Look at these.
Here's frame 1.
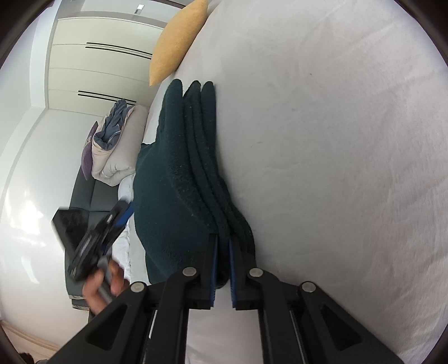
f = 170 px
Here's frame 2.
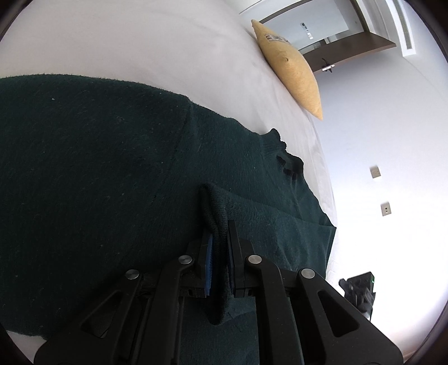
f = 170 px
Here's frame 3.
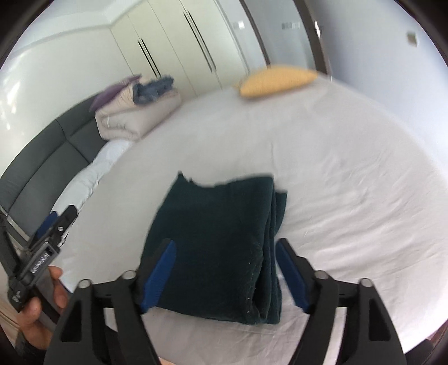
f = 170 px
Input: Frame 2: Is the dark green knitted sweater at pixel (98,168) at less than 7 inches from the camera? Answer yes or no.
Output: Yes.
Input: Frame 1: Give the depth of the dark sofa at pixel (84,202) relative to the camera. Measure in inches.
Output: 54
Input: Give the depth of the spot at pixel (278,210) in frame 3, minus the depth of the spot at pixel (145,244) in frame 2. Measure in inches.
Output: 7
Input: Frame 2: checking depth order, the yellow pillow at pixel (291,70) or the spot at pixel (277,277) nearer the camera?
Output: spot at pixel (277,277)
